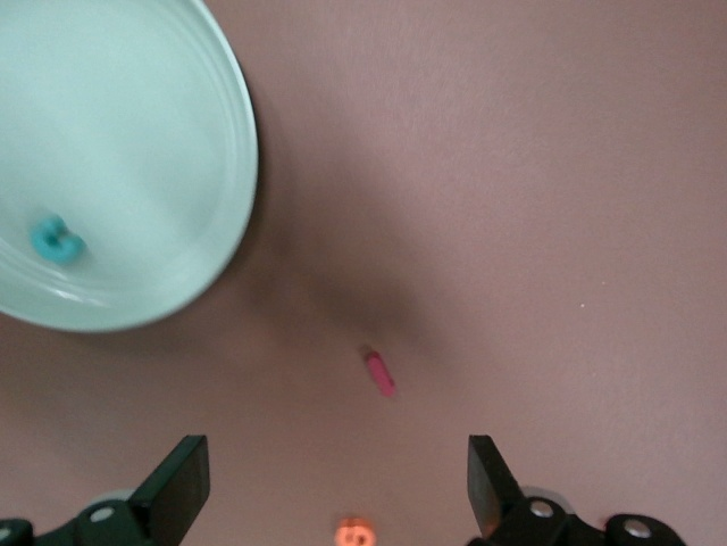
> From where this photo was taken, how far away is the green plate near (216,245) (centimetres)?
23.3
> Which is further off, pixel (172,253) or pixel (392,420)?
pixel (392,420)
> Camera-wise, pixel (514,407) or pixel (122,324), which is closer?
pixel (122,324)
